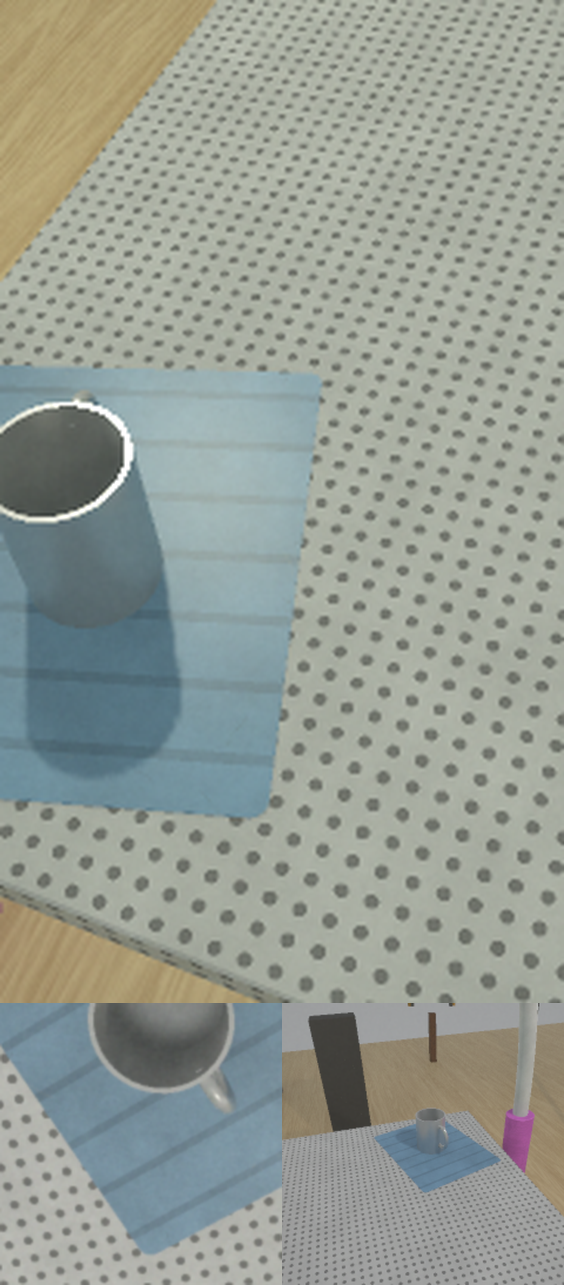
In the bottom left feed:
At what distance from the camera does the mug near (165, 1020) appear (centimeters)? Looking through the camera, the mug near (165, 1020) is about 51.4 cm away.
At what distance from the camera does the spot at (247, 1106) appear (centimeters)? Looking through the camera, the spot at (247, 1106) is about 53.3 cm away.
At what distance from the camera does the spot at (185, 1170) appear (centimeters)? Looking through the camera, the spot at (185, 1170) is about 55.4 cm away.
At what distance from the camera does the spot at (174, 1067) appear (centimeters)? Looking through the camera, the spot at (174, 1067) is about 47.3 cm away.
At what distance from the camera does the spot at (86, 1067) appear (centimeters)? Looking through the camera, the spot at (86, 1067) is about 53.4 cm away.
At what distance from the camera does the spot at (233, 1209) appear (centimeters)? Looking through the camera, the spot at (233, 1209) is about 56.1 cm away.
